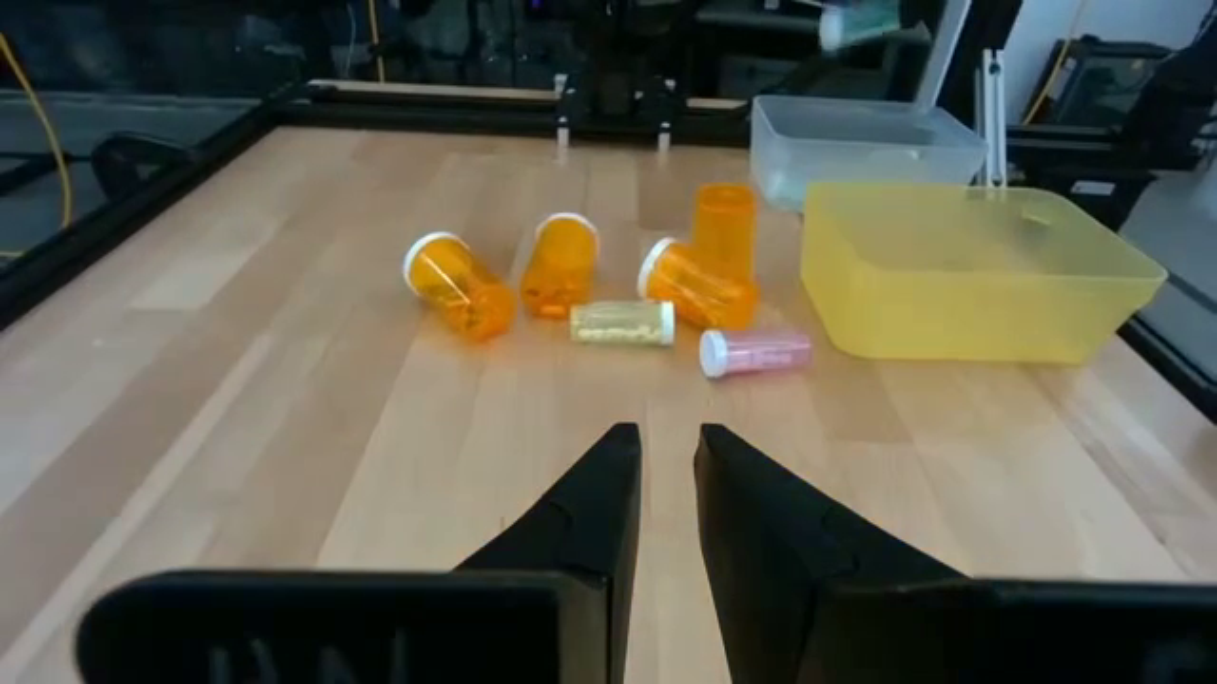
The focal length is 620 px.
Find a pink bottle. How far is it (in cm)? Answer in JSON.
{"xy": [753, 354], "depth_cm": 35.7}
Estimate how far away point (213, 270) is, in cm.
42.8
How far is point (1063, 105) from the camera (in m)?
2.778
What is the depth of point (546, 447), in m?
0.313
